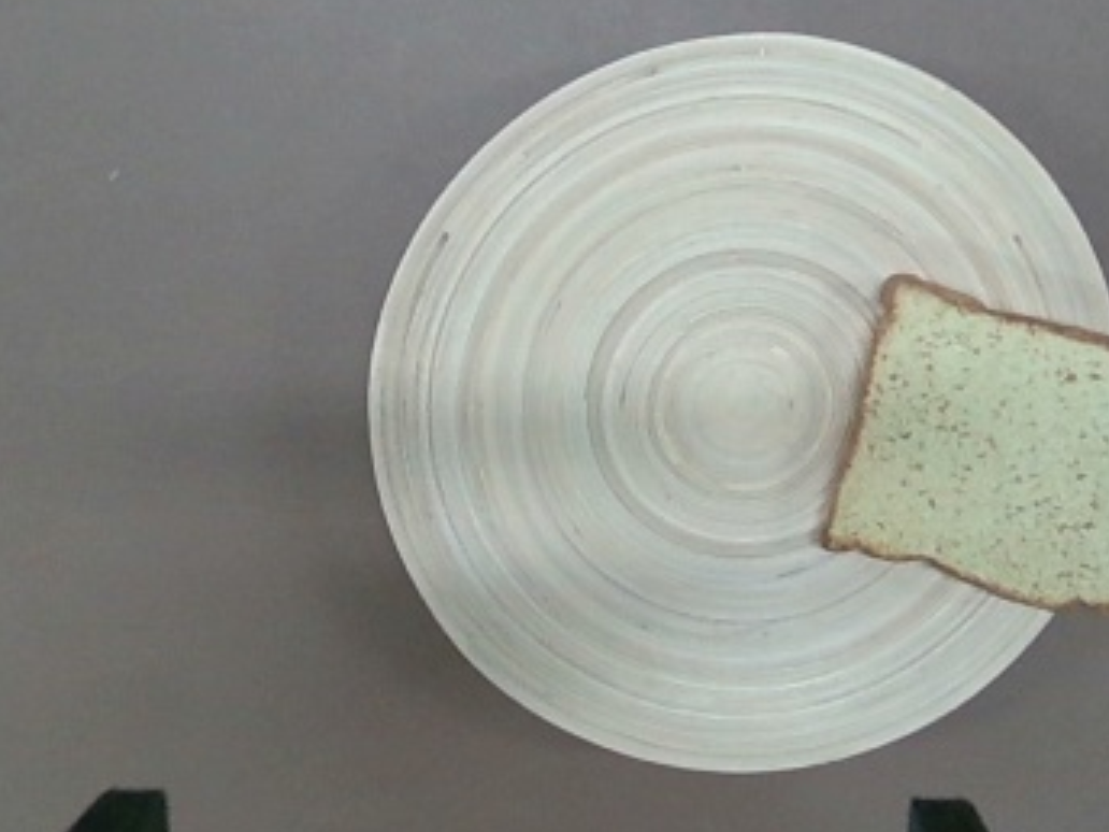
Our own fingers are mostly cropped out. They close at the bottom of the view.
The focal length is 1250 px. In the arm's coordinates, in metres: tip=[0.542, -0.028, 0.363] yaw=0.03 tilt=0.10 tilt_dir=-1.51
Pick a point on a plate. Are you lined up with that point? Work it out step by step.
Plate: pixel (630, 311)
Going straight down, the gripper lands at: (594, 338)
Error right in the picture ~ 0.015 m
Error up in the picture ~ 0.011 m
Picture right, in the arm's axes = (cos(yaw), sin(yaw)) = (cos(0.03), sin(0.03)) = (1.000, 0.030)
Picture up, in the arm's axes = (-sin(yaw), cos(yaw)) = (-0.030, 1.000)
Move = error right * picture right + error up * picture up = 0.015 * (1.000, 0.030) + 0.011 * (-0.030, 1.000) = (0.015, 0.011) m
New position = tip + move = (0.542, -0.028) + (0.015, 0.011) = (0.557, -0.017) m
Length of the move = sqrt(0.015**2 + 0.011**2) = 0.019 m
Lined up (within 0.02 m)? 0.019 < 0.02, so yes
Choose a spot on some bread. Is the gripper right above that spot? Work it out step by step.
Bread: pixel (1033, 456)
Going straight down, the gripper lands at: (594, 338)
Error right in the picture ~ 0.172 m
Error up in the picture ~ -0.044 m
Picture right, in the arm's axes = (cos(yaw), sin(yaw)) = (cos(0.03), sin(0.03)) = (1.000, 0.030)
Picture up, in the arm's axes = (-sin(yaw), cos(yaw)) = (-0.030, 1.000)
Move = error right * picture right + error up * picture up = 0.172 * (1.000, 0.030) + (-0.044) * (-0.030, 1.000) = (0.173, -0.039) m
New position = tip + move = (0.542, -0.028) + (0.173, -0.039) = (0.715, -0.067) m
Length of the move = sqrt(0.173**2 + (-0.039)**2) = 0.177 m
Lined up (within 0.02 m)? 0.177 >= 0.02, so no
